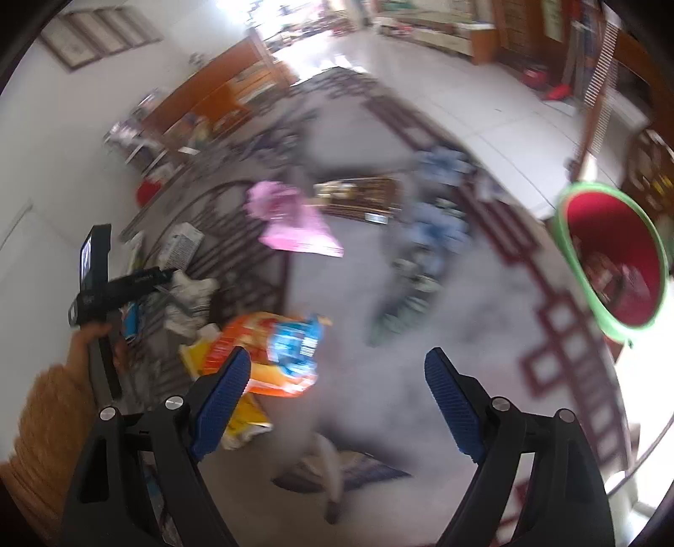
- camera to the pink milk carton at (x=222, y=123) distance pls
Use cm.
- Not visible
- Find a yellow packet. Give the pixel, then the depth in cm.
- (x=244, y=412), 21.2 cm
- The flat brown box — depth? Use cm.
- 24.8 cm
